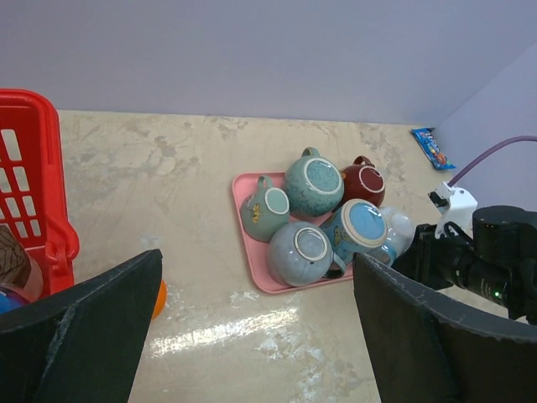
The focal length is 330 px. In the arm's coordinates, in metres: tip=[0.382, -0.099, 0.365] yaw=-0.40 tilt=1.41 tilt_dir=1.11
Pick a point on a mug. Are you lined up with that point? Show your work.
Mug: at (263, 210)
Going straight down, the gripper lands at: (175, 355)
Error right in the image ~ 0.100 m
Error up in the image ~ 0.208 m
Image right, in the arm's axes = (cos(yaw), sin(yaw)) = (cos(-0.40), sin(-0.40)) = (0.921, -0.389)
Image up, in the arm's axes = (-sin(yaw), cos(yaw)) = (0.389, 0.921)
Move = error right * image right + error up * image up = 0.100 * (0.921, -0.389) + 0.208 * (0.389, 0.921) = (0.173, 0.153) m
Goal = tip + move = (0.382, -0.099) + (0.173, 0.153) = (0.555, 0.054) m
Length of the move = sqrt(0.173**2 + 0.153**2) = 0.231 m
Lined up (within 0.02 m)? 0.231 >= 0.02, so no
